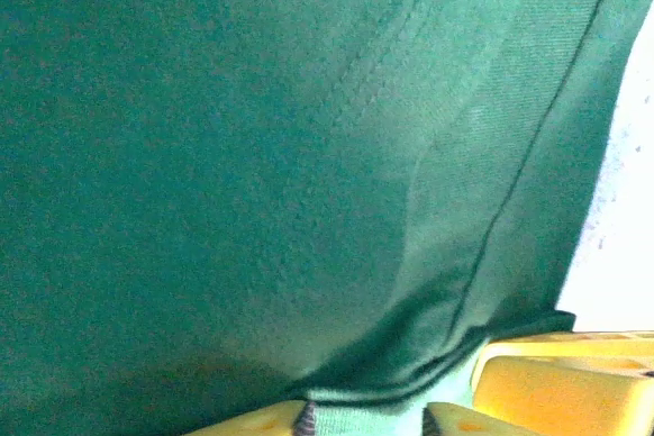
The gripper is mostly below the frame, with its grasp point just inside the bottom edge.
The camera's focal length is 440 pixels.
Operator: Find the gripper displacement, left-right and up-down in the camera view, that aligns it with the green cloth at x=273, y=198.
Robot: 1.7 cm left and 4.7 cm up.
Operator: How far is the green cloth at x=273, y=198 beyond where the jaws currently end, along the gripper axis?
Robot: 0.8 cm.
